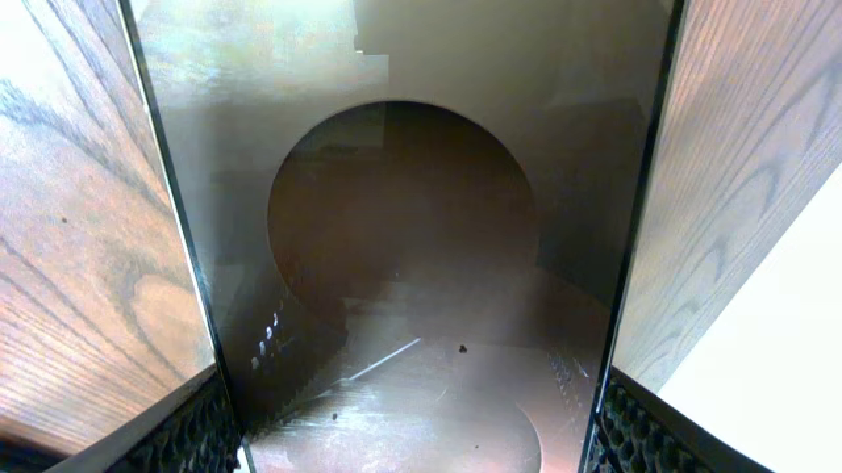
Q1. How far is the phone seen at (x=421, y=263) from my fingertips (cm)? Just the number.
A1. 3.4

